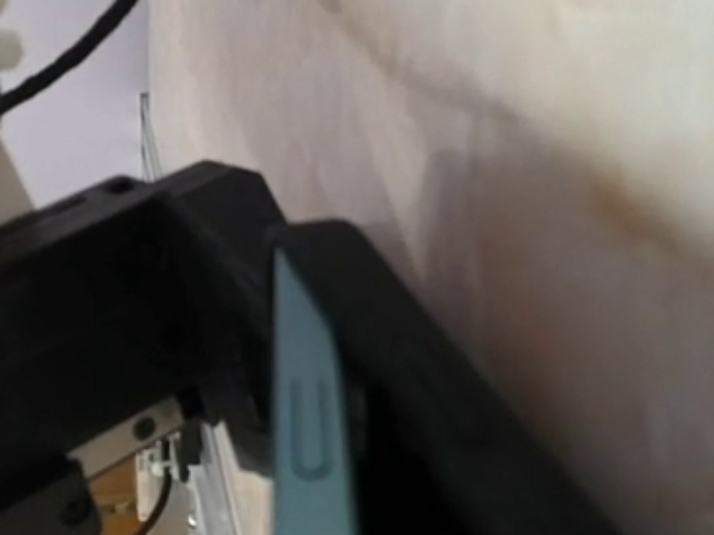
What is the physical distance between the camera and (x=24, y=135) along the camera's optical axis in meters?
0.717

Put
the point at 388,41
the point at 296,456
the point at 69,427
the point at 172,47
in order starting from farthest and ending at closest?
the point at 172,47
the point at 69,427
the point at 388,41
the point at 296,456

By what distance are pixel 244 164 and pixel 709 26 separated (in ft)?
0.807

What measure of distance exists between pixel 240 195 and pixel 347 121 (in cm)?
2.8

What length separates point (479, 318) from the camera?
0.474ft

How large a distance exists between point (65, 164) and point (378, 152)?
601mm

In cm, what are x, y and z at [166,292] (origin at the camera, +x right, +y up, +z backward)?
(-4.0, -0.5, -20.4)

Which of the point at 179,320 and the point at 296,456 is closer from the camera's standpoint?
the point at 296,456

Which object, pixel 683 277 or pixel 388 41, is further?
pixel 388 41

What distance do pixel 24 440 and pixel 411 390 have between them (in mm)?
121

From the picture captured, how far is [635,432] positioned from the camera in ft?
0.342

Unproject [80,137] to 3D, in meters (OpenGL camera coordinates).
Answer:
(-0.208, 0.099, -0.730)

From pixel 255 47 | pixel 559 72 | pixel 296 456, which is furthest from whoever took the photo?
pixel 255 47

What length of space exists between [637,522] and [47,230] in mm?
132

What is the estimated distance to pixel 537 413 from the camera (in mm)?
127

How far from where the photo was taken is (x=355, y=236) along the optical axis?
5.22 inches

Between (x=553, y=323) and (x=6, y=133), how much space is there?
0.666m

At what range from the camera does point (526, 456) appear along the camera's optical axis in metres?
0.092

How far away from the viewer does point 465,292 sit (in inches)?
5.84

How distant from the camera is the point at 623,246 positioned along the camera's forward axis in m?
0.105

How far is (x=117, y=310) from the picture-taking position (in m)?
0.198

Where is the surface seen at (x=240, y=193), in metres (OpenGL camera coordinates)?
(-0.023, 0.015, -0.196)

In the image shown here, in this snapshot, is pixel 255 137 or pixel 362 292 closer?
pixel 362 292
